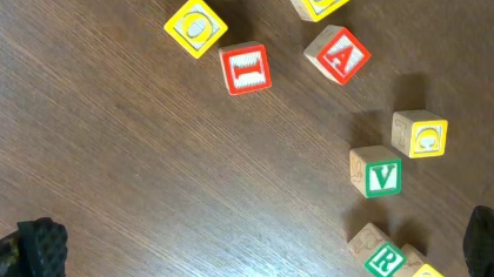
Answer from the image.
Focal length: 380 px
- Is the yellow-faced cube @ 197,27 on the gripper's line, within 5 centimeters? Write 1 for yes and 0 for no.
- 1
- How far must the end effector move forward until its tips are level with the yellow-faced cube @ 197,27? Measure in cm. Use a full sentence.
- The forward offset of the yellow-faced cube @ 197,27 from the gripper's fingertips along the gripper's pointing direction is 17.4 centimeters.
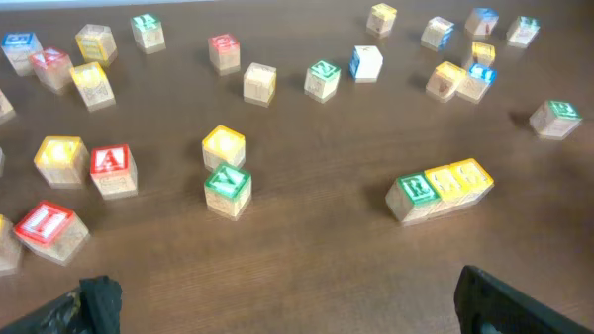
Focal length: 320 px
- How far must the end effector move forward until its tips are level with the yellow cube @ 469,173? Measure in cm. Use a full sentence.
- The forward offset of the yellow cube @ 469,173 from the gripper's fingertips along the gripper's pointing direction is 20.3 centimeters.
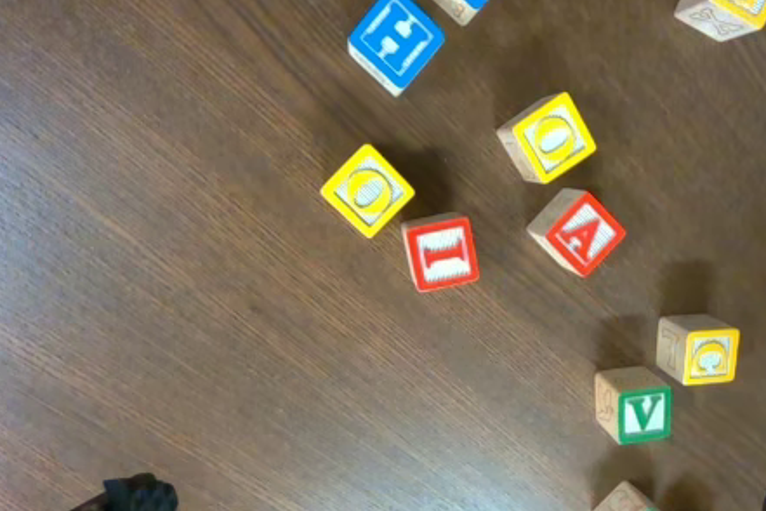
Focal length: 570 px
- How far must the end effector move forward until its tips are level with the yellow-faced cube @ 369,192? Measure in cm. Use a full sentence.
- The forward offset of the yellow-faced cube @ 369,192 from the gripper's fingertips along the gripper's pointing direction is 17.4 centimeters.
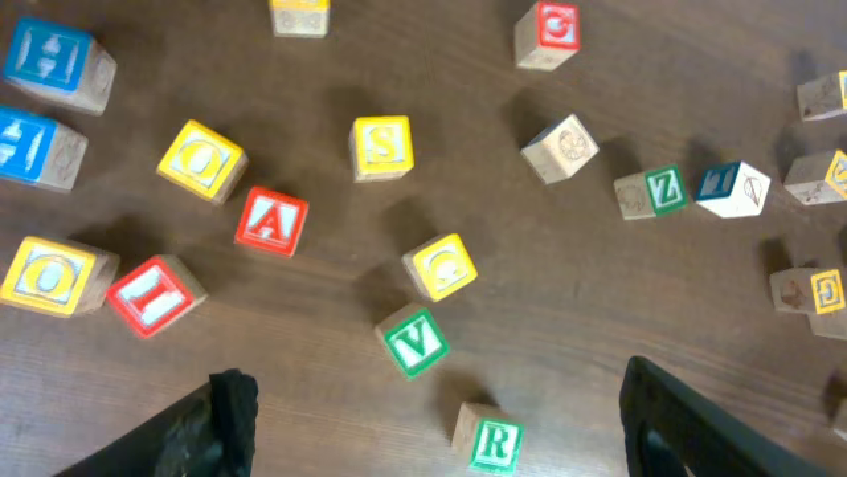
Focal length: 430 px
- How far must the end effector move forward until its tips are level with the yellow-faced cube @ 380,134? Measure in cm. Use a full sentence.
- The forward offset of the yellow-faced cube @ 380,134 from the gripper's fingertips along the gripper's pointing direction is 17.5 centimeters.
